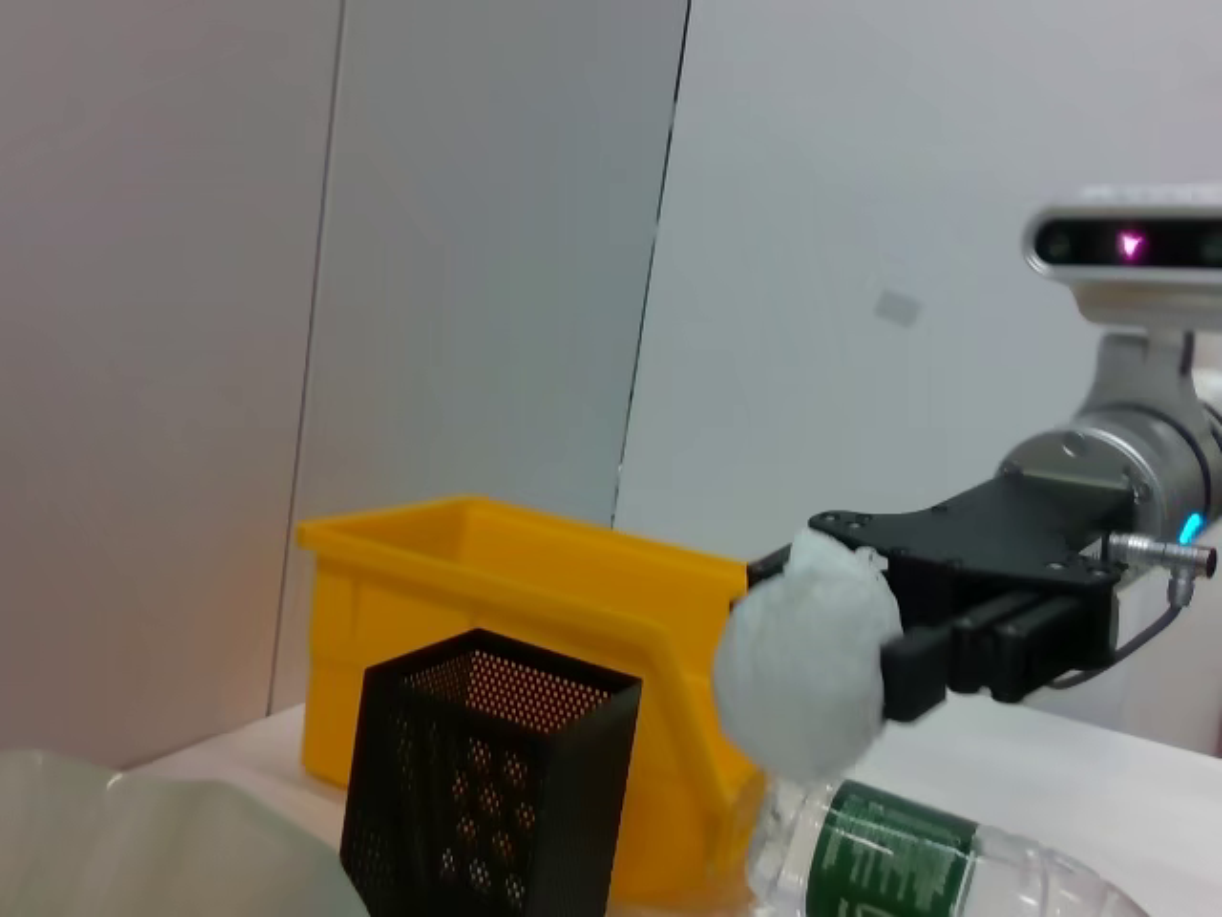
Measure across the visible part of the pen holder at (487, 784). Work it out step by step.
True size ~ 9.6 cm
Edges: (353, 762), (623, 802)
Apparent size = sqrt((623 - 353)**2 + (802 - 762)**2) = 273 px
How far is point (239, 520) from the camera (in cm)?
56.5
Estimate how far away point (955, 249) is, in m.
0.860
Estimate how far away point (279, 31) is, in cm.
53.0
